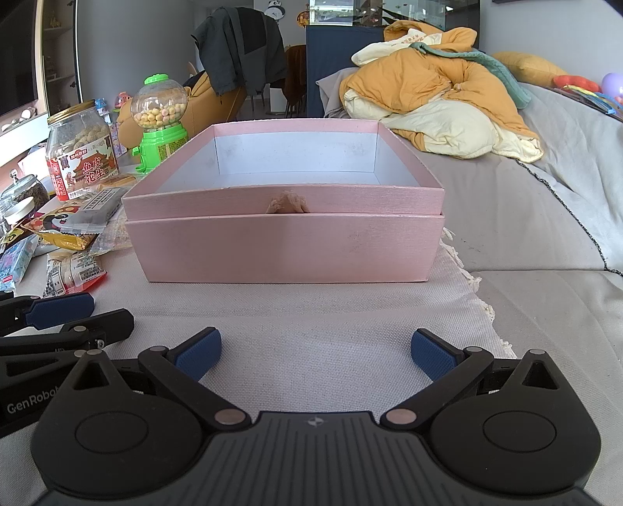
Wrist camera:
**How far from the camera would you say pixel column 483, row 136 is?**
597 millimetres

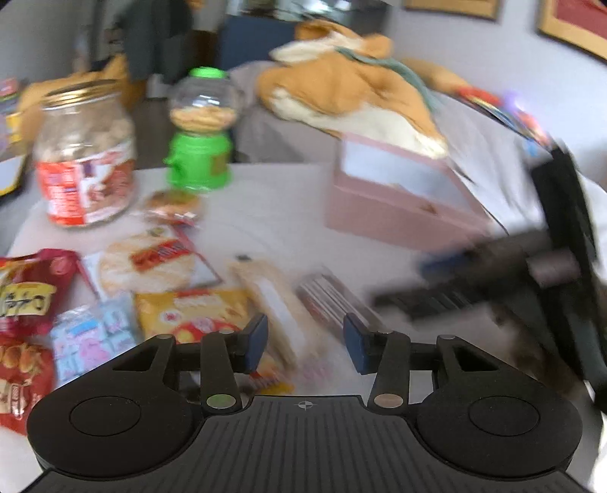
**How far from the camera would you say pixel column 88, row 118 is?**
188 millimetres

